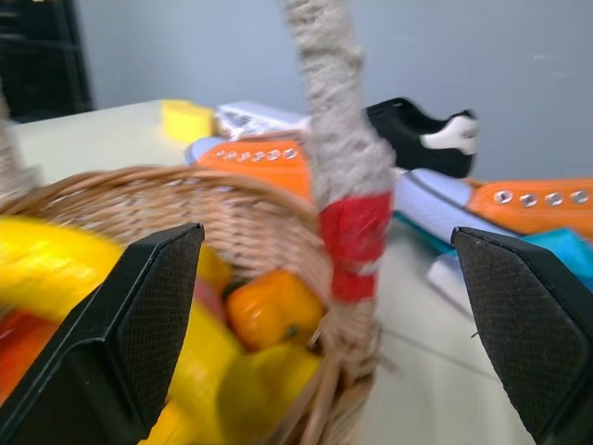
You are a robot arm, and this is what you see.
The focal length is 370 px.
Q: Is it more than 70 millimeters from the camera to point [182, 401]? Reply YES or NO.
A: YES
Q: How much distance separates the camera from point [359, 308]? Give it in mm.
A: approx. 115 millimeters
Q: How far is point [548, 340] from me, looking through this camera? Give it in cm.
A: approx. 6.4 centimeters
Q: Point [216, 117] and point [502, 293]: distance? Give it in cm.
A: approx. 59.8 centimeters
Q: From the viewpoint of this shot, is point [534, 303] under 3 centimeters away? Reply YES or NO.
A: NO
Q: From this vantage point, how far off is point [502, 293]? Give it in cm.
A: approx. 7.8 centimeters
